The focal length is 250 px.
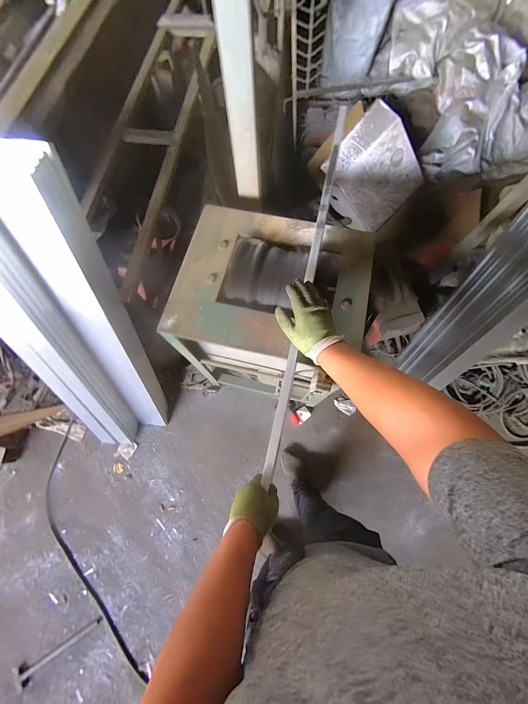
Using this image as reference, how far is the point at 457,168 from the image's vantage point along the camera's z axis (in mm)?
1338

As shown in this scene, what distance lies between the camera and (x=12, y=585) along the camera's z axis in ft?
3.576

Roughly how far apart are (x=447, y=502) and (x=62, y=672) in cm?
171.7

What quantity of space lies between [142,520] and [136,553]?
0.135 m

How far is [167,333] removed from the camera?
0.735 meters

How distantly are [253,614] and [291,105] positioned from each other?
2002 millimetres

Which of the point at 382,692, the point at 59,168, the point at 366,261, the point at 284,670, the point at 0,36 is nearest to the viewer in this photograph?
the point at 382,692

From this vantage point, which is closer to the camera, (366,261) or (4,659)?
(366,261)

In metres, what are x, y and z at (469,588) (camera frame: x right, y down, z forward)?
(0.168, 0.193, 0.207)

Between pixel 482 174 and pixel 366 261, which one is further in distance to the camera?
pixel 482 174

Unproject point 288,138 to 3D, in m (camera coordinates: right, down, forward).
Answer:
(0.143, -1.240, 1.473)

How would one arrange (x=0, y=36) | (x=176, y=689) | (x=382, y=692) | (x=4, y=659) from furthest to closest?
(x=0, y=36)
(x=4, y=659)
(x=176, y=689)
(x=382, y=692)

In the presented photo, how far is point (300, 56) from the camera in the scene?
125.3cm

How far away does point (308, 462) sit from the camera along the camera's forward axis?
49.15 inches

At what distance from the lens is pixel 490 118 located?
1.283 meters

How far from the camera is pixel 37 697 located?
1.005 m

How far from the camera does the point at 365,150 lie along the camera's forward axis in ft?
3.880

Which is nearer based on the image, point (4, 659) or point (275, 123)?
point (4, 659)

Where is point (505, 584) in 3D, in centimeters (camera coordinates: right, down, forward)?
(17.8, 17.1, 18.7)

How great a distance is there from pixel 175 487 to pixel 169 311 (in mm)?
943

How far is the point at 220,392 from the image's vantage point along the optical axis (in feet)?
4.528

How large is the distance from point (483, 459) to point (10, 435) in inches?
72.43

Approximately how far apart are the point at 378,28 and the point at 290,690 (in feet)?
8.136
